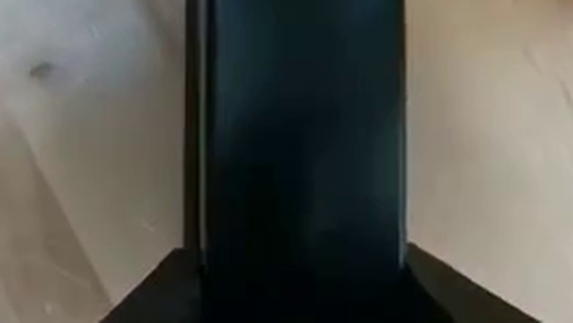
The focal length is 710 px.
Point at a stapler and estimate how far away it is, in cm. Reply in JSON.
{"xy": [298, 85], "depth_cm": 9.0}
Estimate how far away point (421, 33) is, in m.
0.138
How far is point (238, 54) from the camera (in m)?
0.089
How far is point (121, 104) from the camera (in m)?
0.135
